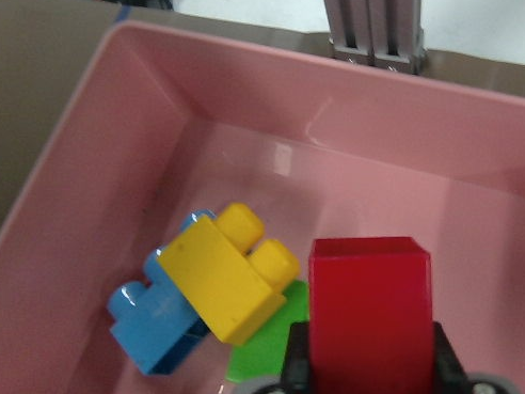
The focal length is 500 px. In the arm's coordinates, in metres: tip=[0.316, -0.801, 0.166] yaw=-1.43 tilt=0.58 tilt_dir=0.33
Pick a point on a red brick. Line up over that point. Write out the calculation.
Red brick: at (368, 316)
Going straight down, the gripper lands at: (365, 351)
Gap right in the image ≈ 0.005 m
Gap up in the image ≈ 0.004 m
Image right, in the arm's axes = (cos(yaw), sin(yaw)) = (cos(-1.43), sin(-1.43)) = (0.140, -0.990)
Image up, in the arm's axes = (-sin(yaw), cos(yaw)) = (0.990, 0.140)
Move = gap right * image right + gap up * image up = 0.005 * (0.140, -0.990) + 0.004 * (0.990, 0.140) = (0.005, -0.004) m
Target = tip + move = (0.316, -0.801) + (0.005, -0.004) = (0.321, -0.805) m
Distance to move = sqrt(0.005^2 + (-0.004)^2) = 0.006 m
Lined up before moving (within 0.02 m)? 0.006 < 0.02, so yes
